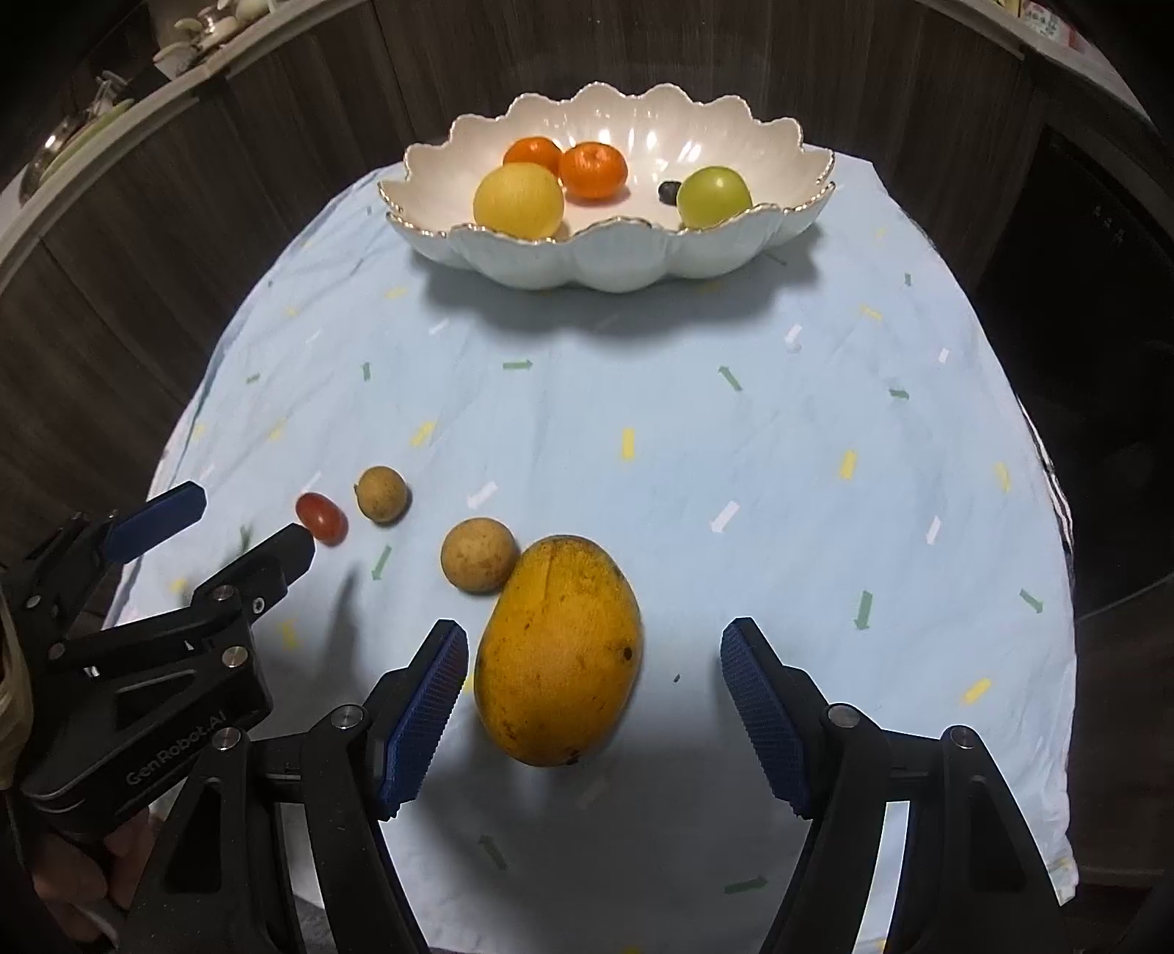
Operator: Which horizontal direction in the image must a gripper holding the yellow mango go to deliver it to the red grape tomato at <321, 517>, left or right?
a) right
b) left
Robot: b) left
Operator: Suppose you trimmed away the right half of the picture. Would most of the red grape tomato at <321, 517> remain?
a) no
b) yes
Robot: b) yes
